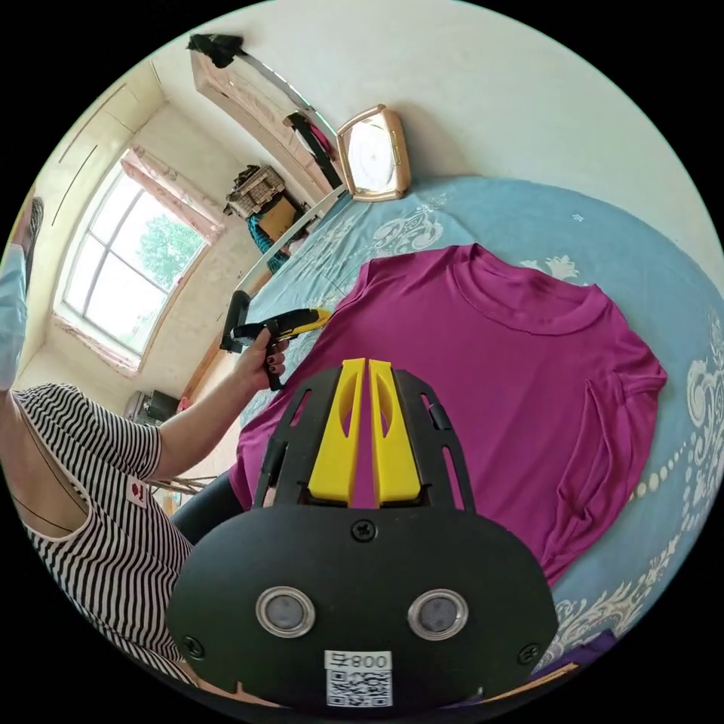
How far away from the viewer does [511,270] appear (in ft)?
0.733

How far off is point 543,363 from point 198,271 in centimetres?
305.8

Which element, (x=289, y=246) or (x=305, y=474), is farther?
(x=289, y=246)

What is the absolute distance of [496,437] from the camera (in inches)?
6.88

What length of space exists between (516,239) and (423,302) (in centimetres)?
19.5

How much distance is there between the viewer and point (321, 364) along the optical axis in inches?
14.22

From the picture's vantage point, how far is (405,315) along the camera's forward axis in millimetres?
306

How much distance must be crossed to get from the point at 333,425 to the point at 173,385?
3.879 metres

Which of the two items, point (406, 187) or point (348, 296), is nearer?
point (348, 296)

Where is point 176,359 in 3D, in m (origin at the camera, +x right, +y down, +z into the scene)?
(-2.744, -0.151, 2.364)

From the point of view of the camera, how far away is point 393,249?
16.07 inches

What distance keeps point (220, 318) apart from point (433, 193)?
2.966 metres

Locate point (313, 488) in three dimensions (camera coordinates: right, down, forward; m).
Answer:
(-0.016, 0.037, 0.059)

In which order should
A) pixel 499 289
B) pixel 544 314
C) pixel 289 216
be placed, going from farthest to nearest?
1. pixel 289 216
2. pixel 499 289
3. pixel 544 314

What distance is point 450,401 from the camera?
8.56 inches

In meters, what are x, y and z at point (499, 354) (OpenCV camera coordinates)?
(0.150, -0.017, 0.206)

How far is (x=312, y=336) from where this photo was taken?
0.423 m

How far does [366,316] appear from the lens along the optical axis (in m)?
0.352

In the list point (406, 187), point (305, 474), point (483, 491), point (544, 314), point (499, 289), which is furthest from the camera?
point (406, 187)

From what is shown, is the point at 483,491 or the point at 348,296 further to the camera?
the point at 348,296

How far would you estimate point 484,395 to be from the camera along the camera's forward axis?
0.199 meters

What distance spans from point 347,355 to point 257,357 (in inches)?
5.64

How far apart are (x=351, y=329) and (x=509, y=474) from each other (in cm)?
30.6
